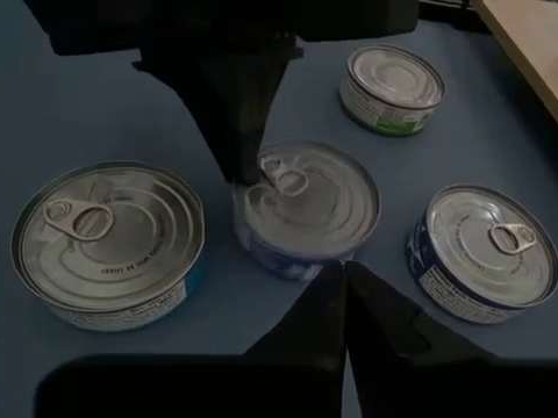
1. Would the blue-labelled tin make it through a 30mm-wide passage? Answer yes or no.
No
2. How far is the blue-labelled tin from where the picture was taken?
220mm
